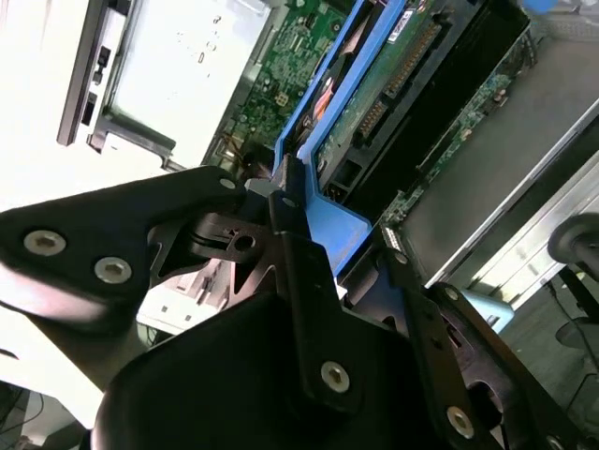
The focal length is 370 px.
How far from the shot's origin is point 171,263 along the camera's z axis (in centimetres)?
9.9

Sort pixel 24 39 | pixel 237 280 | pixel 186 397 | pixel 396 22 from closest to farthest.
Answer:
pixel 186 397 → pixel 237 280 → pixel 396 22 → pixel 24 39

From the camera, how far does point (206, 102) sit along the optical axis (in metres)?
0.27

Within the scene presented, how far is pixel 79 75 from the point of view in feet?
0.82

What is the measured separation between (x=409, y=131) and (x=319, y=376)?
0.313 ft

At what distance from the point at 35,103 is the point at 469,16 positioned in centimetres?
28.4

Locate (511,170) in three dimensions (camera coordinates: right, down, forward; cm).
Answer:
(18.5, -4.6, 32.0)

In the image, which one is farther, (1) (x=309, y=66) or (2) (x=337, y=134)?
(1) (x=309, y=66)

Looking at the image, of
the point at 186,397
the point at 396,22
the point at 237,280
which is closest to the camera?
the point at 186,397

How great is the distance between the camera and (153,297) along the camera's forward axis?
1.883ft

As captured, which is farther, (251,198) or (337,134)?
(337,134)

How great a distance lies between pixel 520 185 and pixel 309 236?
0.860 feet

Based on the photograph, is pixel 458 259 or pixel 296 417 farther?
pixel 458 259

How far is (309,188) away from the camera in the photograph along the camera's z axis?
13.5cm

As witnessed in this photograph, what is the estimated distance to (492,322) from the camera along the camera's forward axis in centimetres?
56.2

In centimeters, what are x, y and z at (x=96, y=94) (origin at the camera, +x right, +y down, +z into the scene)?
(-14.3, -9.1, 26.0)

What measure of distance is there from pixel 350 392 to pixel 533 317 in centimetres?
207.6

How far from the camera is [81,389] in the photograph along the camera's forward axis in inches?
2.47

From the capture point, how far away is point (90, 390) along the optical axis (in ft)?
0.20

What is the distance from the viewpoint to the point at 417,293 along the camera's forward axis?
0.344 feet

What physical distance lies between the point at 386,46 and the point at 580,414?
8.755 ft

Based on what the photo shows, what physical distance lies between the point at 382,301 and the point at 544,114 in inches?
12.11

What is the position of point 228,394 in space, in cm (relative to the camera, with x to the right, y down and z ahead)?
(-1.1, 2.8, 6.0)
